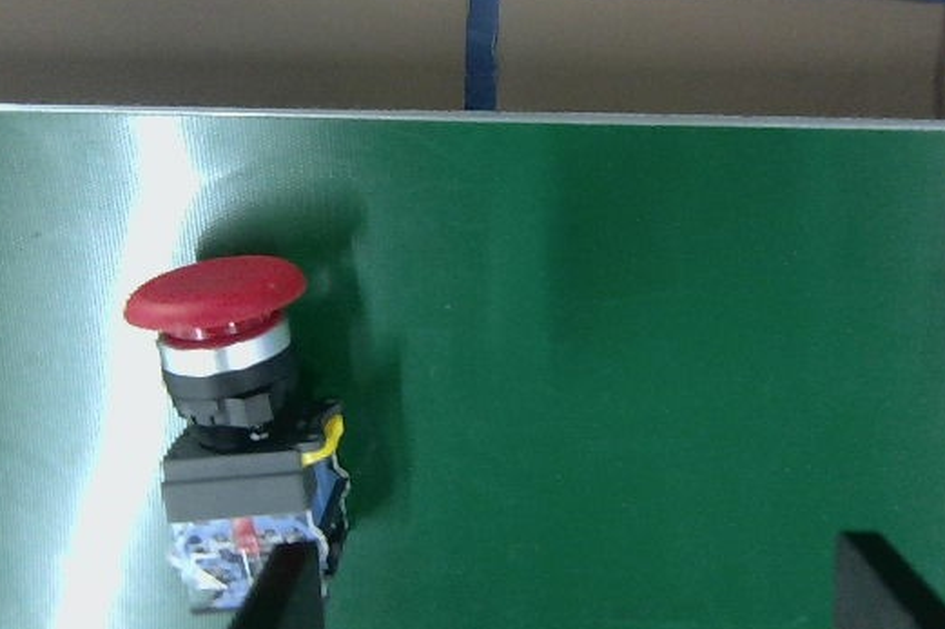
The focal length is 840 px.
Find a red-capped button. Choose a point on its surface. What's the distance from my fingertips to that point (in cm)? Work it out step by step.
Where the fingertips would meet: at (571, 553), depth ≈ 16.0 cm
Red-capped button: at (225, 299), depth ≈ 18.2 cm
Forward = object depth - fingertip depth = 18.2 - 16.0 = 2.2 cm
Right of the fingertips ≈ -7.3 cm
Down from the fingertips ≈ -4.7 cm
Total distance = √(forward² + right² + down²) = √(2.2² + (-7.3)² + (-4.7)²) = 9.0 cm
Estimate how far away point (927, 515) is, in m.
0.215
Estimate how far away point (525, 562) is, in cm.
21.9
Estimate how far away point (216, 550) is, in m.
0.193
